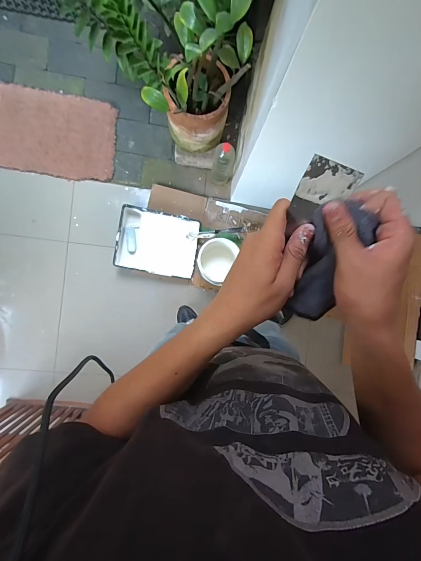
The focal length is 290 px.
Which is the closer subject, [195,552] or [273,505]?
[195,552]

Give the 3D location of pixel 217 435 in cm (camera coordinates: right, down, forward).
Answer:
(0.7, 14.5, 26.2)

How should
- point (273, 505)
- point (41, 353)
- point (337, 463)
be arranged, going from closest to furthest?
point (273, 505) → point (337, 463) → point (41, 353)

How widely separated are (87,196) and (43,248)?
307 millimetres

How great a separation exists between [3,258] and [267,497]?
156.2 centimetres

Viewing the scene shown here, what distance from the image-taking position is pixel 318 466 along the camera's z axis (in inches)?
8.85

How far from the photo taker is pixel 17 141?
1.384 m

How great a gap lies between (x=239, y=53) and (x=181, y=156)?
0.489m

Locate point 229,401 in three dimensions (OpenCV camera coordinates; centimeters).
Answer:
(2.2, 13.2, 30.7)

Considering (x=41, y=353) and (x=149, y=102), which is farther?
(x=41, y=353)

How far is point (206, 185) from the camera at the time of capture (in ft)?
4.715

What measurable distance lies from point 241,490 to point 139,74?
1073 millimetres

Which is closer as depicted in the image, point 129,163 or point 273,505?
point 273,505

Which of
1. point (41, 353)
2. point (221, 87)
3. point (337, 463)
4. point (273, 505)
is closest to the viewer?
point (273, 505)

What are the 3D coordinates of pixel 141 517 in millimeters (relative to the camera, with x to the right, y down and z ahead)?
(-43, 150, 178)

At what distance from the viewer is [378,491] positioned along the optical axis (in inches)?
7.73

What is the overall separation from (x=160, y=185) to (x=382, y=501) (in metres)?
1.395

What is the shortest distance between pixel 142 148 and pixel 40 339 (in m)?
1.004

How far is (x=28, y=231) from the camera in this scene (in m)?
1.356

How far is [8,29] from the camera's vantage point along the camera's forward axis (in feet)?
4.702

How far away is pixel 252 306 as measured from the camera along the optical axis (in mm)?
259

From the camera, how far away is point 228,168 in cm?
130.1

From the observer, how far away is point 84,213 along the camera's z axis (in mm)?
1362
